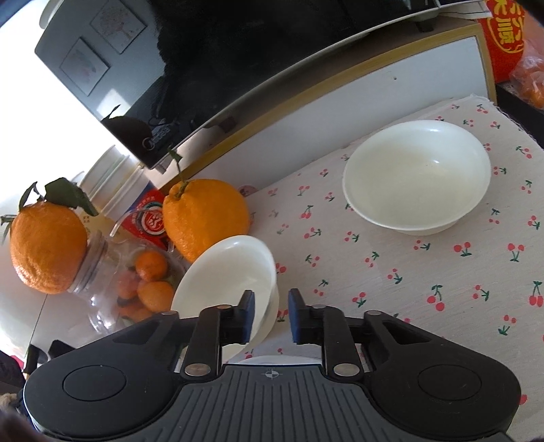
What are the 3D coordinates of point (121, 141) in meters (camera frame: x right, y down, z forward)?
(-0.173, -0.106, 0.238)

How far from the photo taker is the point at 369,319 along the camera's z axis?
0.082 m

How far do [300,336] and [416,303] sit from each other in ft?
0.320

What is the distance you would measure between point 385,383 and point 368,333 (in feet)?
0.098

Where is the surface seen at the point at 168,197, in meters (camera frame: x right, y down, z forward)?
(-0.107, -0.039, 0.243)

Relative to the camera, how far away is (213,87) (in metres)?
0.209

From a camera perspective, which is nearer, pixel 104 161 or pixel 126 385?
pixel 126 385

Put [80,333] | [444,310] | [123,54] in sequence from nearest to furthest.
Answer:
[444,310]
[123,54]
[80,333]

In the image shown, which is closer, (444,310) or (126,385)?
(126,385)

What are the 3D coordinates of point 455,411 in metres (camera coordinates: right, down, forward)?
(0.040, 0.038, 0.034)

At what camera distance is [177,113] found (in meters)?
0.224

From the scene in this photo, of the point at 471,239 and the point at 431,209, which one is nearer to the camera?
the point at 471,239

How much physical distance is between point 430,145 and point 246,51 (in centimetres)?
18.1

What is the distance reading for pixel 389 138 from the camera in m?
0.189

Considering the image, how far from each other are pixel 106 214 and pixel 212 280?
7.11 inches

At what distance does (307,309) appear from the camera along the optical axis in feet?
0.324

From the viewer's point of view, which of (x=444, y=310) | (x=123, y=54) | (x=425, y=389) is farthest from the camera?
(x=123, y=54)

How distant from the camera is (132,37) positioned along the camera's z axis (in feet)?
0.523

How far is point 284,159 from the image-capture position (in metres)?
0.315

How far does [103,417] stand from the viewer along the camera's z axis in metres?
0.033

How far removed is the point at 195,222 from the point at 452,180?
0.761 feet

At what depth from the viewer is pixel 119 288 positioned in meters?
0.240

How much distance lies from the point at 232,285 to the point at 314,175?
0.157 m
